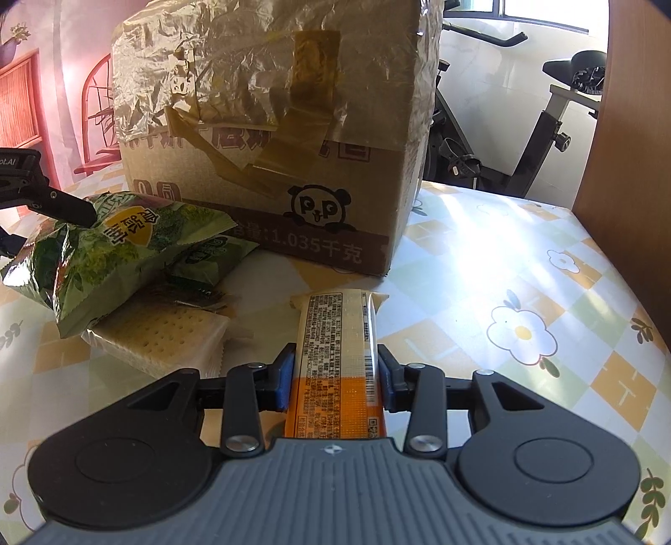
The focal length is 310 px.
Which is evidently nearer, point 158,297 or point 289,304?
point 158,297

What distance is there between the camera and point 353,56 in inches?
5.70

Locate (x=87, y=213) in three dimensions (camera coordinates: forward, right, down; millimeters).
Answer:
(152, -158, -40)

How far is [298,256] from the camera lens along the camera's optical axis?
24.5 cm

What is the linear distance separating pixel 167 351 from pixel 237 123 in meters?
0.154

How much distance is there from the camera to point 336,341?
0.400 feet

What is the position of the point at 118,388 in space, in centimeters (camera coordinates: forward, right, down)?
(14.3, -12.6, 6.6)

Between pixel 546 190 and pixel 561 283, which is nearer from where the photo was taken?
pixel 561 283

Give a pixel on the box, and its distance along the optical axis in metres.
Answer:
(293, 167), 0.154 metres

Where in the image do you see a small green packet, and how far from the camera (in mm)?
[214,255], 220 mm

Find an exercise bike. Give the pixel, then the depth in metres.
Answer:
(538, 149), 0.681 metres

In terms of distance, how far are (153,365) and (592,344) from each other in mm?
287

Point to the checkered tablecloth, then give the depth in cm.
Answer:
(503, 273), 24.2 cm

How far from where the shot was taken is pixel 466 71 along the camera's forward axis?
1.060m

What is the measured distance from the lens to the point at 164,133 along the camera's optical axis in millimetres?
220

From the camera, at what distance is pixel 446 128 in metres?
0.970

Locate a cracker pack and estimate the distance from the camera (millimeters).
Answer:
(159, 340), 144 millimeters

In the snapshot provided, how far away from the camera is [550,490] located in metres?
0.035

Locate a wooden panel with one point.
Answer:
(629,125)

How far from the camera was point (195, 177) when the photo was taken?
23.6 cm

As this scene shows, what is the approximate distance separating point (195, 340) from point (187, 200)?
6.34 inches

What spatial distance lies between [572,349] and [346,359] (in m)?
0.175

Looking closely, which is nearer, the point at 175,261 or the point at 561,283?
the point at 175,261
